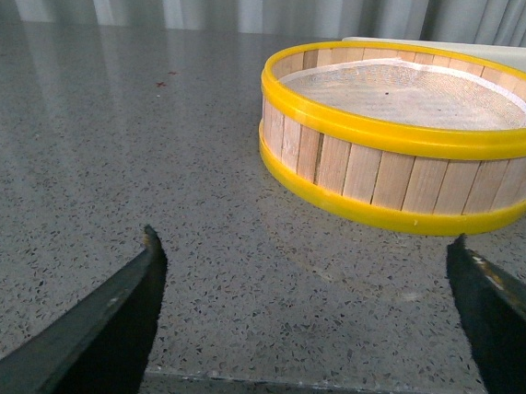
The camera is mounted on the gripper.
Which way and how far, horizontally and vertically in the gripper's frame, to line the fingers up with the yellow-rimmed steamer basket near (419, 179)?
7.4 centimeters right, 3.4 centimeters down.
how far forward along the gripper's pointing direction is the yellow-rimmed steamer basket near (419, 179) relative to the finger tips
9.9 centimeters forward.
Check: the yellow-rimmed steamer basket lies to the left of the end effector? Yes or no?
No
